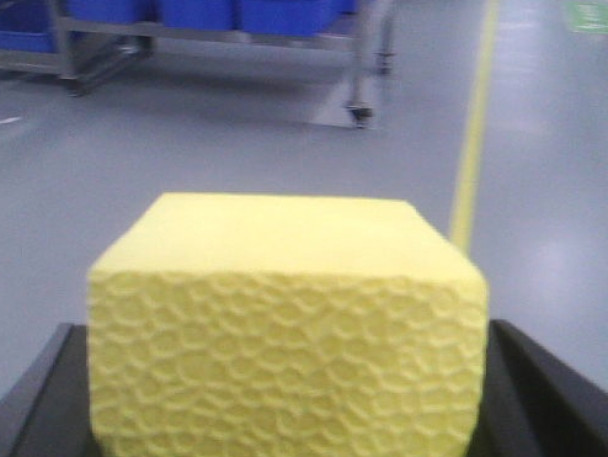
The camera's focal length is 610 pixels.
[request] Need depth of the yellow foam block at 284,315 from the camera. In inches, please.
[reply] Roughly 3.2 inches
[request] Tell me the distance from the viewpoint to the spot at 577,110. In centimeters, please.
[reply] Roughly 266.5 centimeters
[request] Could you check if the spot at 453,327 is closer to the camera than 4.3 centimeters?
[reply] No
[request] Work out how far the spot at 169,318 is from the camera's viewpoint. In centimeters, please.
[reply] Roughly 8.3 centimeters
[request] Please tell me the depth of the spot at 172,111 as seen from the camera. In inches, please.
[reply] Roughly 107.0 inches
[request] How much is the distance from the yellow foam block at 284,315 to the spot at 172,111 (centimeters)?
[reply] Roughly 275.5 centimeters
